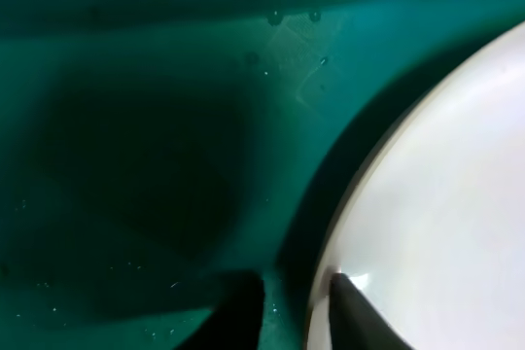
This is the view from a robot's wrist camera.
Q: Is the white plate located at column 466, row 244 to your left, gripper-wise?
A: no
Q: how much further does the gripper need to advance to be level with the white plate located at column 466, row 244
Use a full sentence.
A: The remaining forward travel before the fingers are even with the white plate located at column 466, row 244 is 2.1 cm.
